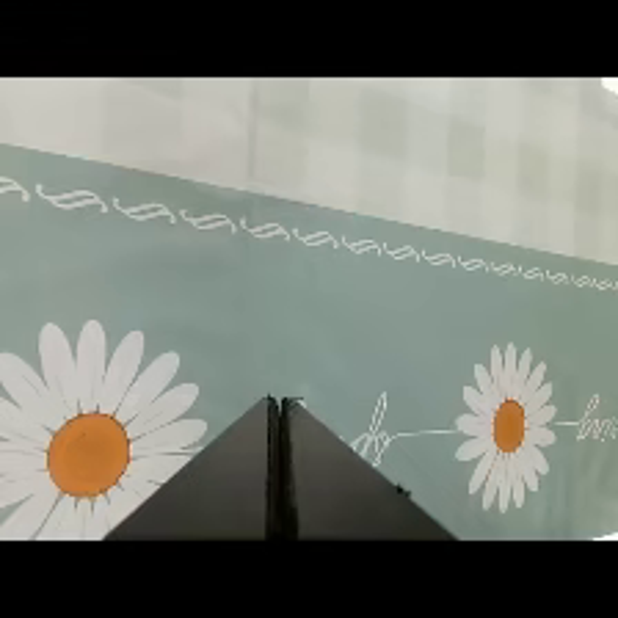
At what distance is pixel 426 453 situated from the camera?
1.376ft

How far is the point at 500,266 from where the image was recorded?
1.518 ft

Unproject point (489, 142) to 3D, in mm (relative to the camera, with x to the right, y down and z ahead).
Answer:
(138, -122, 453)

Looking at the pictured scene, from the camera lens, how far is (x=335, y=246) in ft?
1.23

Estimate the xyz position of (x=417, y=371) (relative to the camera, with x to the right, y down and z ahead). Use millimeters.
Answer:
(81, 32, 415)

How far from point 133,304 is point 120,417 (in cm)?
5.2

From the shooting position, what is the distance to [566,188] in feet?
1.66

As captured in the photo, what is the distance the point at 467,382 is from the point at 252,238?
0.623ft

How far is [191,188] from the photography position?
322mm

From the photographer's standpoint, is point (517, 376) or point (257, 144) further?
point (517, 376)

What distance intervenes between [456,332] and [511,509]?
0.460 feet

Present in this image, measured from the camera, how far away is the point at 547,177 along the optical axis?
1.616 ft

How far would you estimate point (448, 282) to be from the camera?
0.43 meters

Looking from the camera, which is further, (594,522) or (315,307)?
(594,522)

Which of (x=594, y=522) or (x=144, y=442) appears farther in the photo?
(x=594, y=522)

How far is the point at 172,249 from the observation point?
1.038 feet

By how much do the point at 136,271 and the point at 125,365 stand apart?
0.142 ft

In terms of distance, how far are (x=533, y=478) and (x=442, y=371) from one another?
5.15 inches

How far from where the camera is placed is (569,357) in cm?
51.4

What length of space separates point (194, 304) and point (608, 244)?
1.251 feet

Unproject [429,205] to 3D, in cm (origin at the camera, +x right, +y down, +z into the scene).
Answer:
(8.9, -7.2, 42.0)
